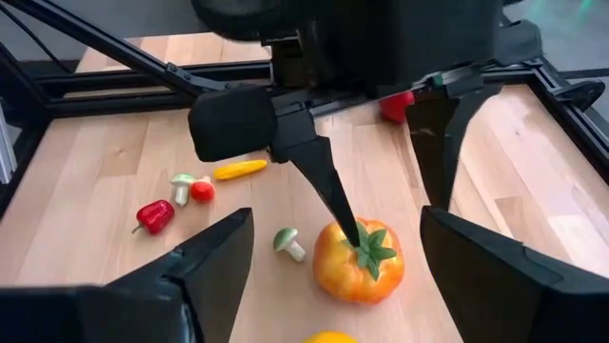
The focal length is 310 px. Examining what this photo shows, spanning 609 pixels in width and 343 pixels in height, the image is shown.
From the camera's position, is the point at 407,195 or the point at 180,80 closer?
the point at 407,195

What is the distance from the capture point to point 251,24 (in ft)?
0.34

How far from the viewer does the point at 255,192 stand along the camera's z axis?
0.37 metres

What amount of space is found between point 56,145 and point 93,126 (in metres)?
0.05

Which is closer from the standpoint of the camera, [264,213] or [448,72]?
[448,72]

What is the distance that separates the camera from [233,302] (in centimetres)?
8.7

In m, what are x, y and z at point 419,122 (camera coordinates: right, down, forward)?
(0.073, -0.032, 0.196)

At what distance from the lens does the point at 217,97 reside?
5.50 inches

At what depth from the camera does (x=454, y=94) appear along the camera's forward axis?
16.4cm

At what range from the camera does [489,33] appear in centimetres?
11.0

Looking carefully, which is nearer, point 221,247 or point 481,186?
point 221,247

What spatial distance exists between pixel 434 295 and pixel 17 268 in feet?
1.38

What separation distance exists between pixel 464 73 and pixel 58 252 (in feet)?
1.33

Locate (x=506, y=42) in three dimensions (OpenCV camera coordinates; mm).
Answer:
(103, -66, 156)

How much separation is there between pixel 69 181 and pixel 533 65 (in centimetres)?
66.6

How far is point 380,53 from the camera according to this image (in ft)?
0.39

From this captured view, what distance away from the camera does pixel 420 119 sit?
19.5cm

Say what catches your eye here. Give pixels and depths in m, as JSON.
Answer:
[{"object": "red pepper", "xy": [155, 214], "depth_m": 0.320}, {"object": "mushroom", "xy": [288, 242], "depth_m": 0.310}]
